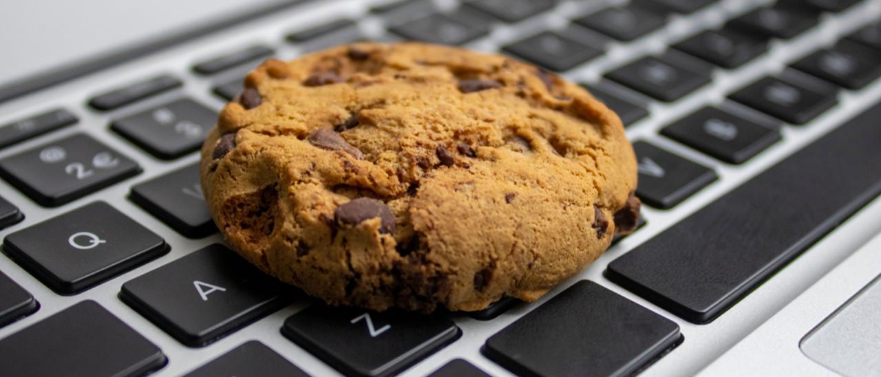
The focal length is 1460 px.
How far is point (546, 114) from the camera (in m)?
0.202
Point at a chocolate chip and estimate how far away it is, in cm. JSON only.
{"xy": [365, 213], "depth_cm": 17.8}
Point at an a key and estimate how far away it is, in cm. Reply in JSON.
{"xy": [204, 295], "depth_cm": 18.4}
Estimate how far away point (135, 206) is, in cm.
20.7
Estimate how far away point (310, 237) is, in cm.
17.9
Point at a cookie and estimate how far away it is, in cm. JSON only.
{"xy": [416, 177], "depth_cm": 18.6}
